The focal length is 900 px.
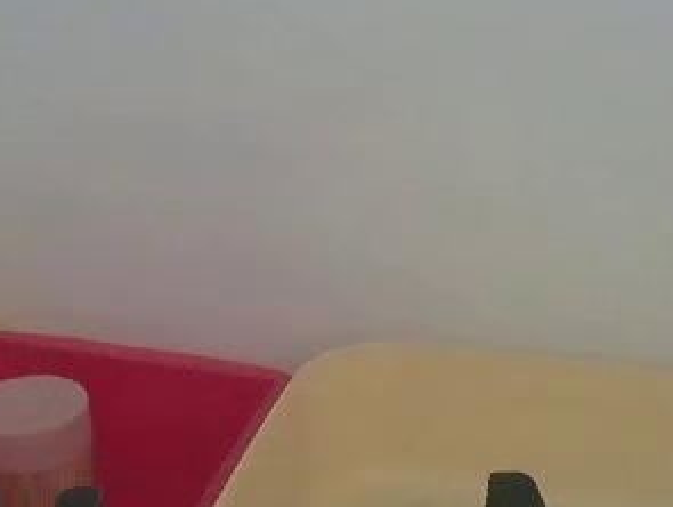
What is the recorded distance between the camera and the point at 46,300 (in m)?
0.513

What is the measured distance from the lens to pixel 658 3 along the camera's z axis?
0.402m

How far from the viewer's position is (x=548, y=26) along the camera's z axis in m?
0.414

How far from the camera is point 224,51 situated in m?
0.446

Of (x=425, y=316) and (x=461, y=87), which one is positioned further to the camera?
(x=425, y=316)

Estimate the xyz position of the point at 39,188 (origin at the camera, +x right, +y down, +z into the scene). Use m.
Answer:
(-0.165, -0.036, 0.491)

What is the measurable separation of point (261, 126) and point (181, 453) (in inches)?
6.67

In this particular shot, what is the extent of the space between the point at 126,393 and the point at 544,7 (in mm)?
266

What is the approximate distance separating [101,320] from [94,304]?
0.033 feet

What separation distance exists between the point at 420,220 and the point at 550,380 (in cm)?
10.1

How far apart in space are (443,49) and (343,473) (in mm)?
212

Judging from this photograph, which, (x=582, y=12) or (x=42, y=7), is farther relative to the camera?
(x=42, y=7)

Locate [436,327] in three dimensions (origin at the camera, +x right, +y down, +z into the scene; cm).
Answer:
(5.2, 3.9, 47.4)

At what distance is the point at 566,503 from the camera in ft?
1.467

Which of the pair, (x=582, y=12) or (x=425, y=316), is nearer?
(x=582, y=12)

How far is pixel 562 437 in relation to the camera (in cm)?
44.5

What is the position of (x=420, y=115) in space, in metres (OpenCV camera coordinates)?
(0.039, -0.065, 0.440)

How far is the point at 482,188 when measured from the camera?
1.463ft

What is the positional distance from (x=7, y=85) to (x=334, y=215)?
0.614ft

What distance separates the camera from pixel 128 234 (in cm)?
49.1

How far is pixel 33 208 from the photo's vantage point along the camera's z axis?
49.6 centimetres
